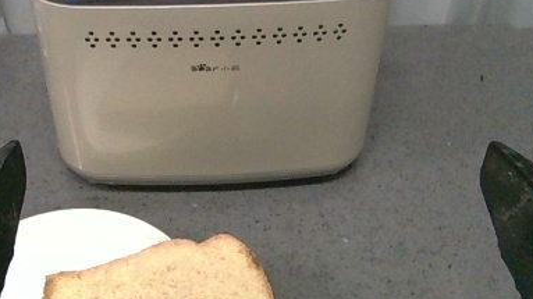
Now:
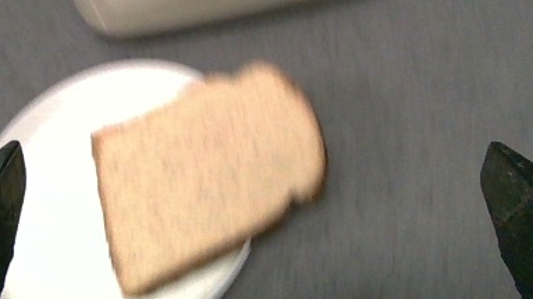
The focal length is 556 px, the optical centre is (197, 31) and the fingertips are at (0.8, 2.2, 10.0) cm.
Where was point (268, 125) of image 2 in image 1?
out of view
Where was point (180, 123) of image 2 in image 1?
[138, 281]
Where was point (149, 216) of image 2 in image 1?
out of view
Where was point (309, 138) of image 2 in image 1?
out of view
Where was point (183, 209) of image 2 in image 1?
out of view
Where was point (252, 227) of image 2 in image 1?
out of view
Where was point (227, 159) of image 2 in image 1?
out of view
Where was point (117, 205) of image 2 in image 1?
out of view
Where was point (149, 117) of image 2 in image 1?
[109, 270]
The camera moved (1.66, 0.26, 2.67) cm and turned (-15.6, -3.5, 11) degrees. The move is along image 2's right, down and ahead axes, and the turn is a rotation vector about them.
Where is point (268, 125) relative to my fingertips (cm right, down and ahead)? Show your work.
Match in image 1: out of view, so can't triangulate
Estimated depth ≈ 32.2 cm
Right of the camera = (x − centre x) × depth ÷ focal length = (268 − 197) × 32.2 ÷ 556 = 4.1 cm
Down from the camera = (y − centre y) × depth ÷ focal length = (125 − 31) × 32.2 ÷ 556 = 5.4 cm
Offset = (right, down, depth) − fingertips = (4.1, 5.4, 32.2) − (0.8, 2.2, 10.0) = (3.3, 3.2, 22.2) cm
Between the fingers? no
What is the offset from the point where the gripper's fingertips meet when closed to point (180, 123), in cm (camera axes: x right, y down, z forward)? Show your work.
Match in image 1: (138, 281)
Lens distortion: small
With the camera's turn undone = (138, 281) rotated by (15.6, 3.5, -11) degrees = (206, 118)
Disparity in x = 206 − 180 = 26 px
Pixels from centre = 206 − 197 = 9 px
Depth = (focal length × move right − pixels from centre × move ahead) ÷ disparity = (556 × 1.66 − 9 × 2.67) ÷ 26 = (922.96 − 24.03) ÷ 26 = 898.93 ÷ 26 = 34.6 cm
Right of the camera = (x − centre x) × depth ÷ focal length = (180 − 197) × 34.6 ÷ 556 = -1.1 cm
Down from the camera = (y − centre y) × depth ÷ focal length = (123 − 31) × 34.6 ÷ 556 = 5.7 cm
Offset = (right, down, depth) − fingertips = (-1.1, 5.7, 34.6) − (0.8, 2.2, 10.0) = (-1.9, 3.5, 24.6) cm
Between the fingers? no
